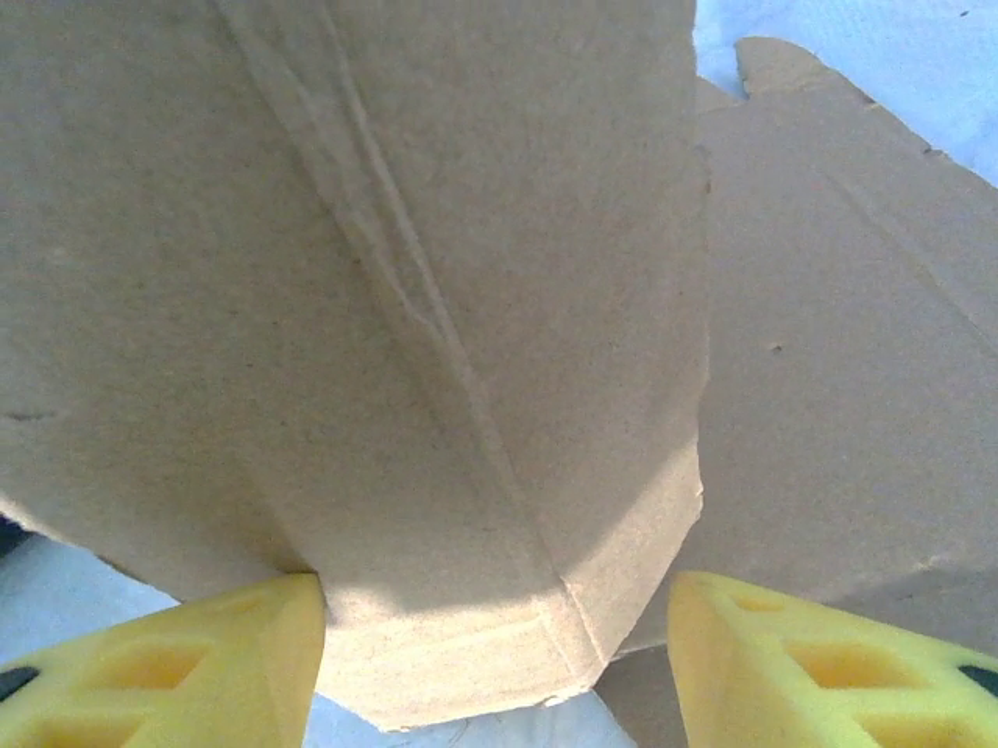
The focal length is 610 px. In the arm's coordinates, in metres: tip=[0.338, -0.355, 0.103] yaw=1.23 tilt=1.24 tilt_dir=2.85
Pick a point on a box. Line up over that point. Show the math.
Box: at (410, 382)
Going straight down, the gripper lands at: (512, 655)
Error right in the image ≈ -0.004 m
Error up in the image ≈ 0.008 m
Image right, in the arm's axes = (cos(yaw), sin(yaw)) = (cos(1.23), sin(1.23)) = (0.334, 0.942)
Image up, in the arm's axes = (-sin(yaw), cos(yaw)) = (-0.942, 0.334)
Move = error right * image right + error up * image up = -0.004 * (0.334, 0.942) + 0.008 * (-0.942, 0.334) = (-0.009, -0.001) m
Goal = tip + move = (0.338, -0.355) + (-0.009, -0.001) = (0.329, -0.356) m
Length of the move = sqrt((-0.009)^2 + (-0.001)^2) = 0.009 m
Lined up before moving (within 0.02 m)? 0.009 < 0.02, so yes
